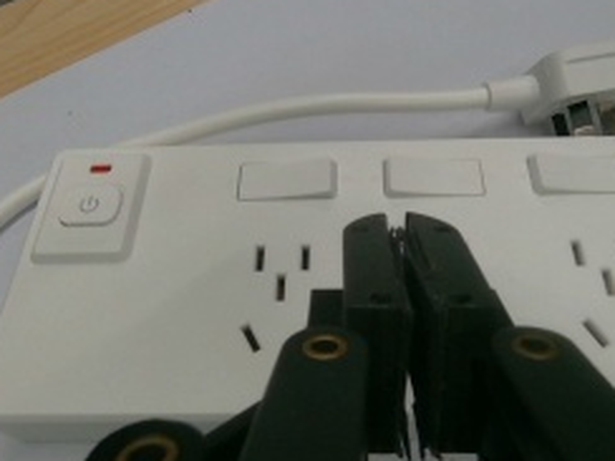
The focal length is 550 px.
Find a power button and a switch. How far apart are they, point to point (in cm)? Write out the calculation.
Power button: at (91, 205), depth ~ 16.1 cm
Switch: at (422, 177), depth ~ 16.4 cm
Offset across the image ~ 9.8 cm
Depth offset = 16.4 - 16.1 = 0.3 cm
Distance = sqrt(offset across the image**2 + depth offset**2) = sqrt(9.8**2 + 0.3**2) = 9.8 cm
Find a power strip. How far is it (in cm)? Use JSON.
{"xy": [182, 243], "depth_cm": 15.7}
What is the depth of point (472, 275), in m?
0.085
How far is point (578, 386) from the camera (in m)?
0.064
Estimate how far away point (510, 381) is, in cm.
6.7
